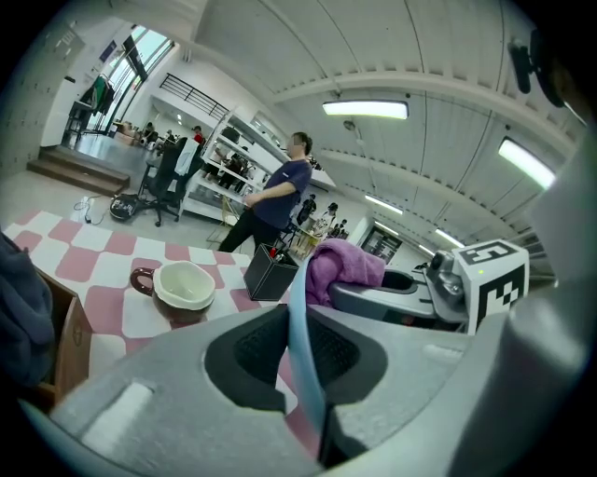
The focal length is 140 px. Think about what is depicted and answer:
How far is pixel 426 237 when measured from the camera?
3.853m

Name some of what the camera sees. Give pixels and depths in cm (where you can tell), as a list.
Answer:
- person (280,195)
- cloth (343,265): 14.0 cm

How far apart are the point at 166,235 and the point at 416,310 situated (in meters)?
2.052

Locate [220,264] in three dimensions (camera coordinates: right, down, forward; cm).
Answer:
(-20.8, 7.9, 36.8)

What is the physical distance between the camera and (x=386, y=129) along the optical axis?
1.626 meters

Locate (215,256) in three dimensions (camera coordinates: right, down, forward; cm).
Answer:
(-23.1, 6.1, 38.3)

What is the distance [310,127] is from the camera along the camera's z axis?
8.918ft

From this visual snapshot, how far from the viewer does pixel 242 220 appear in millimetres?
1227

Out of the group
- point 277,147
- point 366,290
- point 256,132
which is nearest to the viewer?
point 366,290

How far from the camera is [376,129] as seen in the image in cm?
176.2

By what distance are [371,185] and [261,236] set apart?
12.117ft

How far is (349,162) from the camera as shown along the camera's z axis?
301.7cm

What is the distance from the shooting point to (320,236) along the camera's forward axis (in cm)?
327.4

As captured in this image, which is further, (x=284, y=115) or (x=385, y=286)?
(x=284, y=115)

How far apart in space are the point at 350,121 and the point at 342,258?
234.0 cm

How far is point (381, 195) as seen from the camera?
3785mm

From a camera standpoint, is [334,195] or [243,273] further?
[334,195]

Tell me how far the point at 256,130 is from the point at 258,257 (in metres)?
2.530
